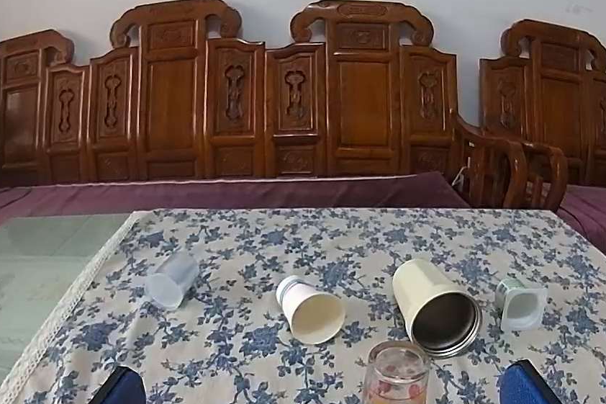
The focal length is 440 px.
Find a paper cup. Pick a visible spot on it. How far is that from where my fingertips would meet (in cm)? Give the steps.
Where the fingertips would meet: at (322, 358), depth ≈ 13.1 cm
Paper cup: at (314, 314), depth ≈ 53.8 cm
Forward = object depth − fingertip depth = 53.8 − 13.1 = 40.7 cm
Right of the fingertips ≈ -1.0 cm
Down from the fingertips ≈ 5.3 cm
Distance = √(forward² + right² + down²) = √(40.7² + (-1.0)² + 5.3²) = 41.1 cm
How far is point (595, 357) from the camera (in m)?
0.499
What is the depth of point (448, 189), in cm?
143.6
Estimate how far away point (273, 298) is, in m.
0.642
